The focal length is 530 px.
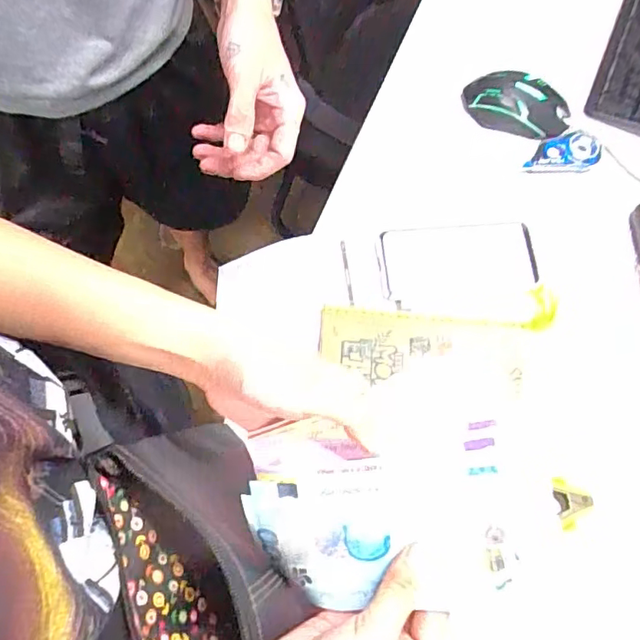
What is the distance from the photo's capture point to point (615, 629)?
0.420 metres

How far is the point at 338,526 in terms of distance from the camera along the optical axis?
28.4 cm

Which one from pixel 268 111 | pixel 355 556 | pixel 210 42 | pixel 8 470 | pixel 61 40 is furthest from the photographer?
pixel 210 42

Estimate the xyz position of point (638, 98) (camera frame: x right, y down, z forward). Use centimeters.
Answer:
(35.3, -24.5, 58.6)

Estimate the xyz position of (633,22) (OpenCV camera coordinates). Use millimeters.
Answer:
(375, -355, 633)

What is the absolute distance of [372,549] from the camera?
28.7 cm

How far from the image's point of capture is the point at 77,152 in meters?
0.594

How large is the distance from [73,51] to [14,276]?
1.002 ft

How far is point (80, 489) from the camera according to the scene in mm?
278

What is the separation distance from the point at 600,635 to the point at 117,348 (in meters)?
0.424

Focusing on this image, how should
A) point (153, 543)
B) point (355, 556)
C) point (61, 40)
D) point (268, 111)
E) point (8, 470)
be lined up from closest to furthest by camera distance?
point (8, 470)
point (355, 556)
point (153, 543)
point (268, 111)
point (61, 40)

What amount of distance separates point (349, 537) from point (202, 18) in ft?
1.745

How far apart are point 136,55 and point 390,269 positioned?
1.094ft

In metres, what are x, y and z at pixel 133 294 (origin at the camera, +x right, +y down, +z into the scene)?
(-0.102, -0.014, 0.291)

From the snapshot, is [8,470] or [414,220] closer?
[8,470]

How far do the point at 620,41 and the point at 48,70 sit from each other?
634 millimetres

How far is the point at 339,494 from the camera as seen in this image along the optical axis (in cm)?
28.5

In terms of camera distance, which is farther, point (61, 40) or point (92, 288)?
point (61, 40)

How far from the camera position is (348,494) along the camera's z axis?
0.285 m

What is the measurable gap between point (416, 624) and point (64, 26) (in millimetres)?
531

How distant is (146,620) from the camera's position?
0.985ft

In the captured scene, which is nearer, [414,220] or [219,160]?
[219,160]

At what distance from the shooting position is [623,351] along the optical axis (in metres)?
0.555
